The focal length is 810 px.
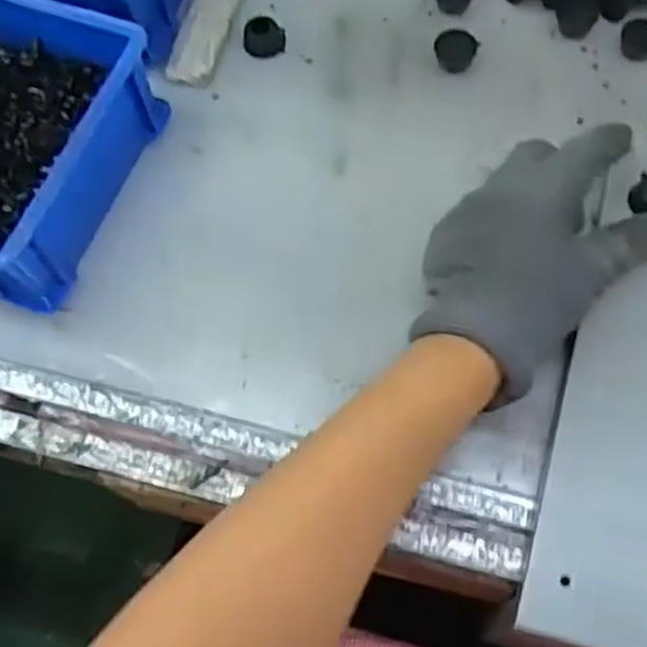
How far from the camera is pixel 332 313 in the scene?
16.59 inches

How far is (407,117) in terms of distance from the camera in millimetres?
464

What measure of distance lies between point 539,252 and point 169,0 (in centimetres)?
27.5

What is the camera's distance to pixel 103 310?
0.442 meters

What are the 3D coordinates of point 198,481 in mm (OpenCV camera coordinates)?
(-59, 76, 396)

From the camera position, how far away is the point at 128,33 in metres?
0.426

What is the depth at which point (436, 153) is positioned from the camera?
0.454 m

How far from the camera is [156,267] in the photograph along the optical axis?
17.58 inches

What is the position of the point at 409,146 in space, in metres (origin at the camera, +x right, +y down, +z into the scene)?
(0.050, -0.099, 0.456)

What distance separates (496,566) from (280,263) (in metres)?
0.190

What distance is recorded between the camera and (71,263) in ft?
1.442

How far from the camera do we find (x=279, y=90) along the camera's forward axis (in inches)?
18.83

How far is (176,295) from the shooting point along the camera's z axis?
439 mm

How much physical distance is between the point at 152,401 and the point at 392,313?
0.129 m

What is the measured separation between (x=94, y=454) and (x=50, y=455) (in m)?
0.021

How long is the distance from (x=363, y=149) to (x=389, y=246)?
6.4cm

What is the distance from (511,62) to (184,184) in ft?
0.665

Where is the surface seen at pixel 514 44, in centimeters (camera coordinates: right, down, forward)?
(11.4, -16.5, 47.4)
